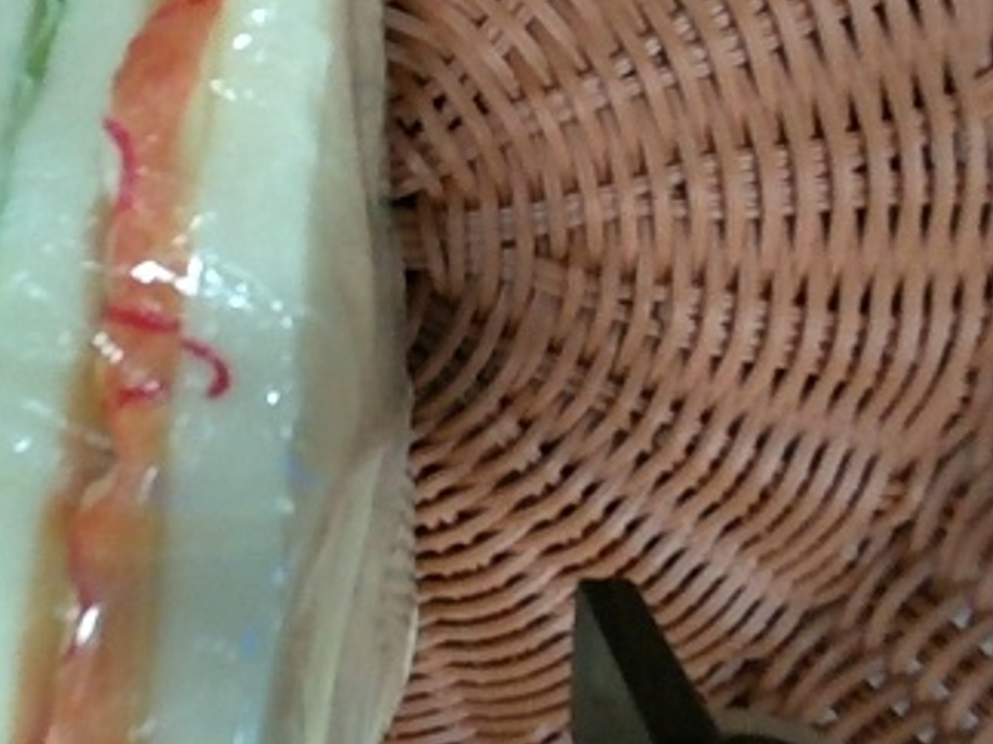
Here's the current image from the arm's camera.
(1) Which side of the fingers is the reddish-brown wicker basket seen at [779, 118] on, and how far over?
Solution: 78 millimetres to the right.
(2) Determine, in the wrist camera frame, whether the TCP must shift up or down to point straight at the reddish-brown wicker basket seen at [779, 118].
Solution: Up.
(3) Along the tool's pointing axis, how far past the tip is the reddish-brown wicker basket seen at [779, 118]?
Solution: 19 millimetres.
